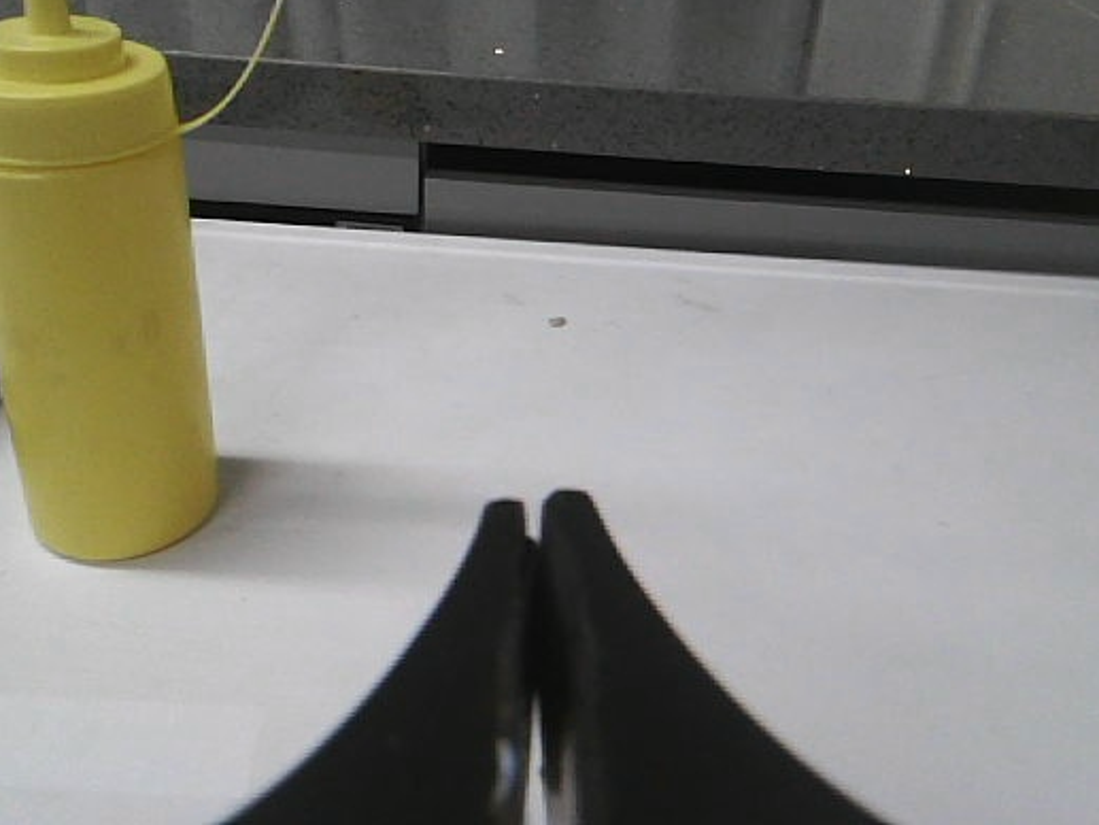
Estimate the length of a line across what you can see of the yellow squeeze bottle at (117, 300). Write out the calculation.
Physical size ≈ 17.2 cm
Edges: (74, 16), (155, 548)
Apparent size = √((155 − 74)² + (548 − 16)²) = 538 px
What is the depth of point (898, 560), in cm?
37.5
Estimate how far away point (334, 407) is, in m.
0.441
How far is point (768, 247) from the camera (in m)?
0.602
